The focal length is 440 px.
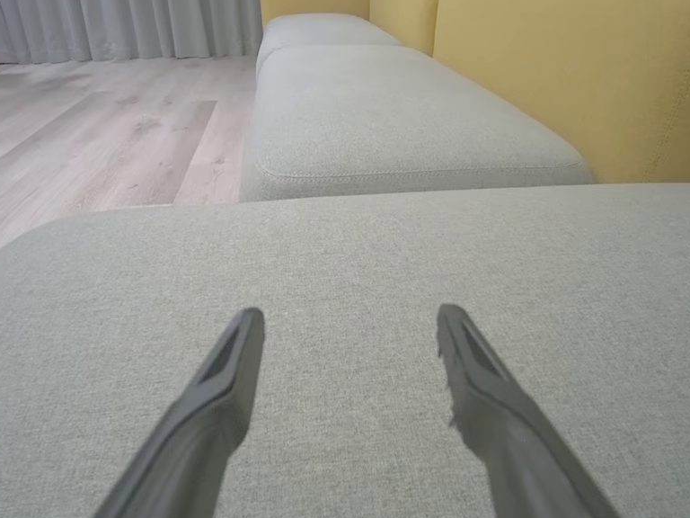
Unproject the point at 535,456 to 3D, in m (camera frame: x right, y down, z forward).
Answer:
(0.029, 0.030, 0.064)

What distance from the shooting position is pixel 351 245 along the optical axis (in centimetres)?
38.2

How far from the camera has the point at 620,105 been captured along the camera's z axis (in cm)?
69.5

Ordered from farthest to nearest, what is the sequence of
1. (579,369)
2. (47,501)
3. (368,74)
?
(368,74) → (579,369) → (47,501)

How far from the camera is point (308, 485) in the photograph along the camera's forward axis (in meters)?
0.208

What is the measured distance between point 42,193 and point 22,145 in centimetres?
58.5

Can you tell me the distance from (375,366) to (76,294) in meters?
0.241

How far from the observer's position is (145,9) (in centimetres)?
330.2

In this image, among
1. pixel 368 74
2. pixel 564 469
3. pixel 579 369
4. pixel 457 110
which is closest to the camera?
pixel 564 469

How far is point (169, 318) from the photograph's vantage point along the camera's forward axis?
306 mm

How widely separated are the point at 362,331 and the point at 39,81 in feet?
11.142

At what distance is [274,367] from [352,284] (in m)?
0.096

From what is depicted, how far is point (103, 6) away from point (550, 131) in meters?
3.634

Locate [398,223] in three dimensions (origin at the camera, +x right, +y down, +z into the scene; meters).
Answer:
(0.051, -0.034, 0.421)

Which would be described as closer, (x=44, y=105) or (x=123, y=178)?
(x=123, y=178)

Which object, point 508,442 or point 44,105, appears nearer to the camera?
point 508,442

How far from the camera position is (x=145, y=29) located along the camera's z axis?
3.367 m

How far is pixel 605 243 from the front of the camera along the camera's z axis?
1.246 feet

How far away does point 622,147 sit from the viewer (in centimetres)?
69.9

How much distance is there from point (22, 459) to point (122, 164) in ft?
5.175

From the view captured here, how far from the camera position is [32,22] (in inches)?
127.90

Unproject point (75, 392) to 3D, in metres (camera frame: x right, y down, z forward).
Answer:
(-0.161, 0.079, 0.255)

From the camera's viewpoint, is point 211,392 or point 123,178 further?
point 123,178
